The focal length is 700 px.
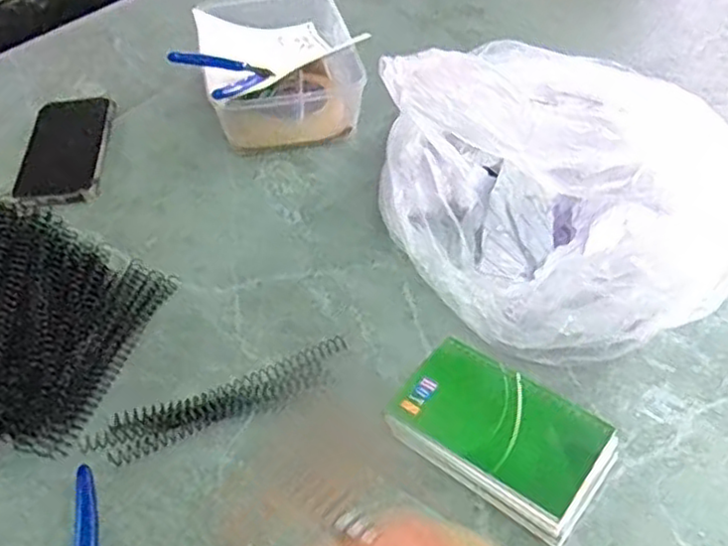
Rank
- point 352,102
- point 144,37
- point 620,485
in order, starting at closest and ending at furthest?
point 620,485 → point 352,102 → point 144,37

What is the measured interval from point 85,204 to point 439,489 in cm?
43.9

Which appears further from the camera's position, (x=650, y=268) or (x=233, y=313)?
(x=233, y=313)

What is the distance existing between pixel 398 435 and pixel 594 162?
218mm

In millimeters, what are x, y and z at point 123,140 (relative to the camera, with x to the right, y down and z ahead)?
(-261, -144, 759)

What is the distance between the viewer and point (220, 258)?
624 millimetres

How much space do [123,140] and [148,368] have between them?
331 millimetres

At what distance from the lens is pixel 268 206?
66.9cm

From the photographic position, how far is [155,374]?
52.4 cm

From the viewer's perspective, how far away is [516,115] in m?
0.463

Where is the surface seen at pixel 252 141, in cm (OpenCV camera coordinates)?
(-11.6, -13.7, 72.7)

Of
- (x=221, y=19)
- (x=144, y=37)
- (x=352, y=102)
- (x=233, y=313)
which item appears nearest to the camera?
(x=233, y=313)

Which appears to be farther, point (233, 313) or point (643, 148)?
point (233, 313)

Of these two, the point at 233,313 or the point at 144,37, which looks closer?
the point at 233,313

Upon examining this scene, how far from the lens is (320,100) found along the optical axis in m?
0.736

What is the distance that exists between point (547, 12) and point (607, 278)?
2.160 ft

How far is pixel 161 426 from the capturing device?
0.496 meters

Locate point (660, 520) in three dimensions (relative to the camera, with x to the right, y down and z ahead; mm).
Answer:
(188, 157, 437)

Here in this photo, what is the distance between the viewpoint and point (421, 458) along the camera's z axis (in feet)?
1.499

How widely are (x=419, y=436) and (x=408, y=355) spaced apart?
94 millimetres

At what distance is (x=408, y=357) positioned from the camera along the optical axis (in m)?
0.531

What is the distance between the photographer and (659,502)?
0.445 metres

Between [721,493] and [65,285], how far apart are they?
48.8cm
